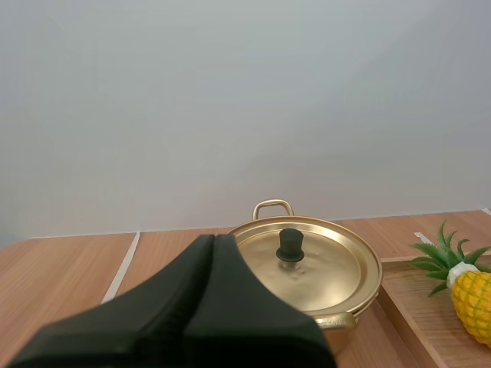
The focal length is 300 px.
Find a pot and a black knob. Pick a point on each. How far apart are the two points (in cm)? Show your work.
Pot: pixel (312, 262), depth ≈ 28.7 cm
Black knob: pixel (290, 252), depth ≈ 29.0 cm
Gap across the image ≈ 2.3 cm
Depth gap = 29.0 - 28.7 = 0.3 cm
Straight-line distance = sqrt(gap across the image^2 + depth gap^2) = sqrt(2.3^2 + 0.3^2) = 2.3 cm
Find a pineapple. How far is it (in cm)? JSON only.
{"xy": [468, 277], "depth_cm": 28.2}
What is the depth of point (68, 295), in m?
0.364
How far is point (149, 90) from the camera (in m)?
0.424
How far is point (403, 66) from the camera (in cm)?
43.8
